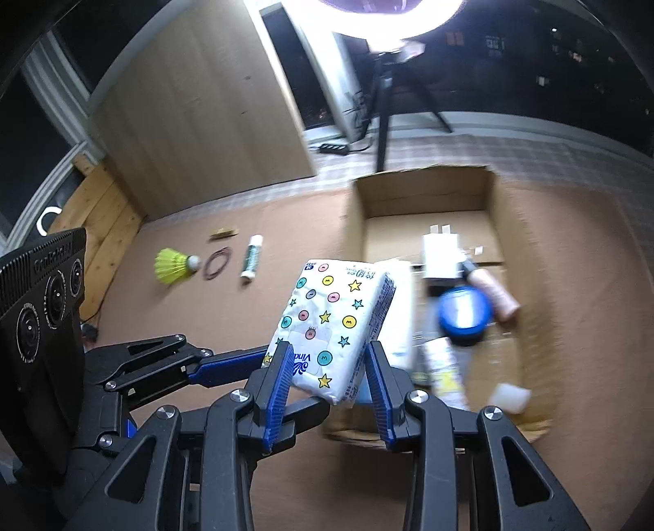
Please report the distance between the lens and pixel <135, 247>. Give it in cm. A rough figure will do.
Depth: 58cm.
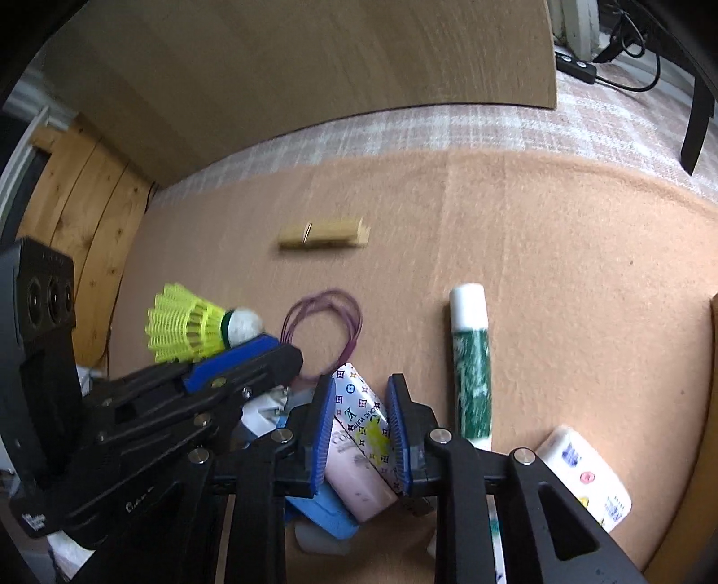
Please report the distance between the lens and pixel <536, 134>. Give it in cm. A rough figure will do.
Depth: 12cm.
